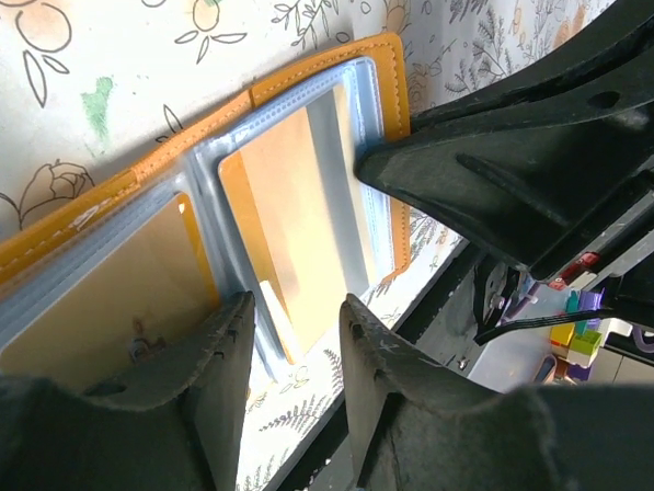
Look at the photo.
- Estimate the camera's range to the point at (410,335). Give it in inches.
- 11.5 inches
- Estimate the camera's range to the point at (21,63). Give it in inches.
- 3.3 inches
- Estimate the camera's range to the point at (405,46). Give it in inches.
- 7.4 inches
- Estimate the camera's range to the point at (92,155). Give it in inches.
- 3.9 inches
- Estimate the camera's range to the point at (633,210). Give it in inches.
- 6.4 inches
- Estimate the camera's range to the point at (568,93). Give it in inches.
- 6.2 inches
